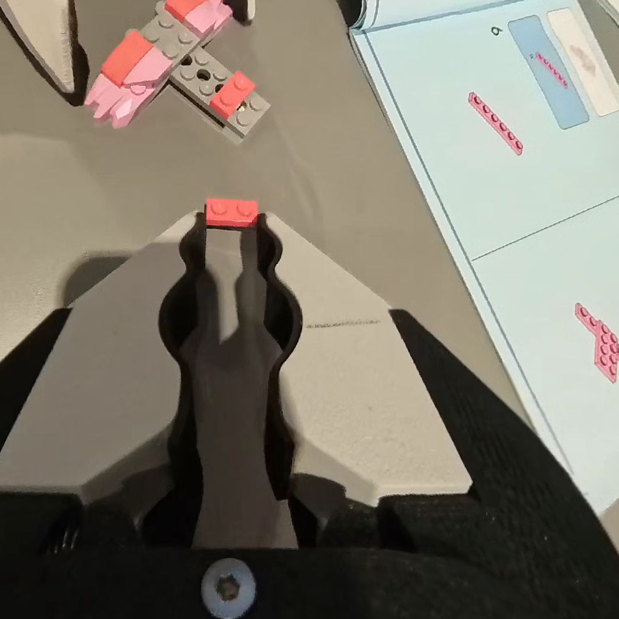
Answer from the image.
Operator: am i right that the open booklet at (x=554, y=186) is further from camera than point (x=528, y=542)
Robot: yes
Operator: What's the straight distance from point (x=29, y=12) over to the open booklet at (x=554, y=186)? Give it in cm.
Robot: 20.4 cm
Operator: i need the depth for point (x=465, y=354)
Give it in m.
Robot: 0.183 m
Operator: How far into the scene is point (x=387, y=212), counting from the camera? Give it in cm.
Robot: 17.9 cm
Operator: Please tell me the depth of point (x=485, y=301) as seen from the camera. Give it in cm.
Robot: 19.0 cm
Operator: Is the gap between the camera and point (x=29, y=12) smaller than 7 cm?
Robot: no
